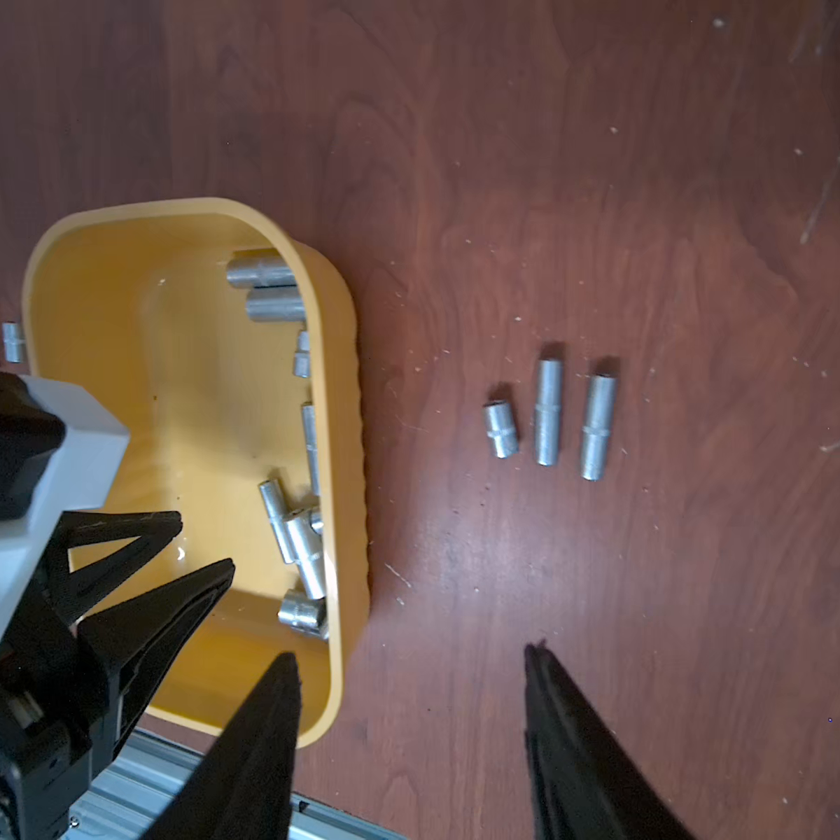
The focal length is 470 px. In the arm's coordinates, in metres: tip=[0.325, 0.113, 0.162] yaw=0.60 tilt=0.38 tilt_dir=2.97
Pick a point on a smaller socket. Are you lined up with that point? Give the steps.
Smaller socket: pixel (498, 415)
Going straight down, the gripper lands at: (507, 461)
Gap right in the picture ≈ -0.004 m
Gap up in the picture ≈ 0.024 m
Picture right, in the arm's axes = (cos(yaw), sin(yaw)) = (cos(0.60), sin(0.60)) = (0.825, 0.565)
Picture up, in the arm's axes = (-sin(yaw), cos(yaw)) = (-0.565, 0.825)
Move = gap right * picture right + gap up * picture up = -0.004 * (0.825, 0.565) + 0.024 * (-0.565, 0.825) = (-0.017, 0.018) m
New position = tip + move = (0.325, 0.113) + (-0.017, 0.018) = (0.308, 0.131) m
Distance to move = sqrt((-0.017)^2 + 0.018^2) = 0.025 m
Lined up (within 0.02 m)? 0.025 >= 0.02, so no
